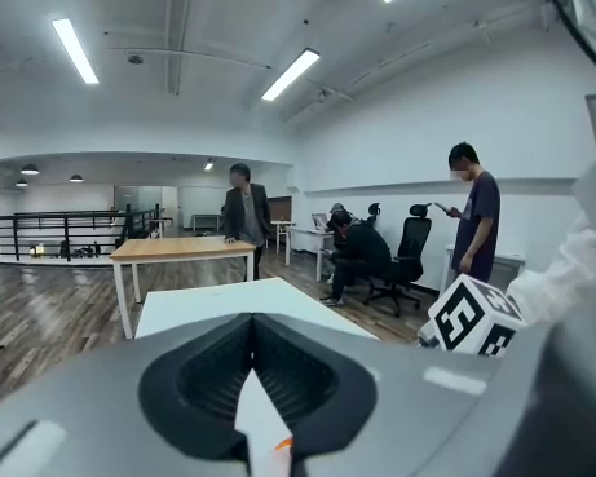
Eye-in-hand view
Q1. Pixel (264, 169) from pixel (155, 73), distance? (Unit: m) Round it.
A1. around 3.28m

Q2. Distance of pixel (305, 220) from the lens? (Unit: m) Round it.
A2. around 4.03m

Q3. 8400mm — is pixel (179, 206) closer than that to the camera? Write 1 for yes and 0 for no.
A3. 1

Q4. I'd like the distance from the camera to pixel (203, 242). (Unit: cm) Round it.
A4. around 164cm

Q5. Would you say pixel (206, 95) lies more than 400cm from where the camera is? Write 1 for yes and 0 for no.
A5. 0

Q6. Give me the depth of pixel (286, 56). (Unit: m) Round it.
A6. around 1.99m

